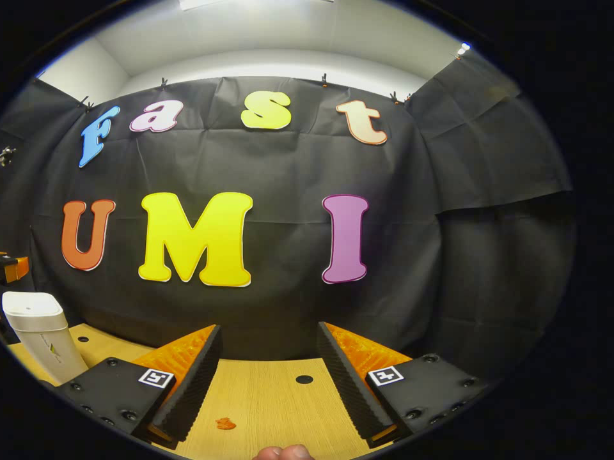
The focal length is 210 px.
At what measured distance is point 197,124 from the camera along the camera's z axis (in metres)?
0.561

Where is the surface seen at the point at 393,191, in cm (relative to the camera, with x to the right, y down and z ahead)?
(32.0, -15.5, 69.2)

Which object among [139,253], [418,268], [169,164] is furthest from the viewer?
[418,268]

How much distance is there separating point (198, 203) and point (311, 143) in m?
0.445

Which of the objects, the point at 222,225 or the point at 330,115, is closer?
the point at 222,225

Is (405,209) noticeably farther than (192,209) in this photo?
Yes

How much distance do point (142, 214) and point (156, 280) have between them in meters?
0.227

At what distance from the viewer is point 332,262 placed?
1.930 feet

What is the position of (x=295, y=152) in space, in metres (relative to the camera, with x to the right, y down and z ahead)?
(-0.028, -0.294, 0.641)

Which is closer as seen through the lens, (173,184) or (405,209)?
(173,184)

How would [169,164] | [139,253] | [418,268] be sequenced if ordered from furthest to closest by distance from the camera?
[418,268], [169,164], [139,253]

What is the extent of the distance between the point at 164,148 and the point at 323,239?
616 millimetres

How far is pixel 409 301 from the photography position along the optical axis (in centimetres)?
66.4

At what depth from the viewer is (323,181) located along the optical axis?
63.6 cm

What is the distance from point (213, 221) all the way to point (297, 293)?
0.329 m

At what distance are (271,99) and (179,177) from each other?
0.508 metres

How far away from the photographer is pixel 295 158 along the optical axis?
633 millimetres

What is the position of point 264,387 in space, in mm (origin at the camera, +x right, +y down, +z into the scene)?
(-93, 518, 417)

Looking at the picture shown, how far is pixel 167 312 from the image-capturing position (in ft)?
1.480

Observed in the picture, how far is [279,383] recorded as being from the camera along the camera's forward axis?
45.0cm

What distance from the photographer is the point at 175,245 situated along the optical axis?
0.472m

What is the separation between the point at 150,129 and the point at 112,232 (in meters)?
0.449

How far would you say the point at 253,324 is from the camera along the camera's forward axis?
0.528 metres
